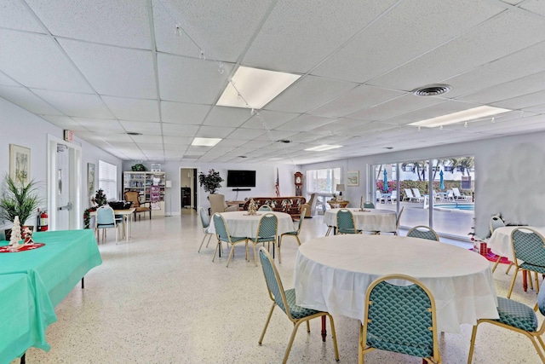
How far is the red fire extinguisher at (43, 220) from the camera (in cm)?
406.2
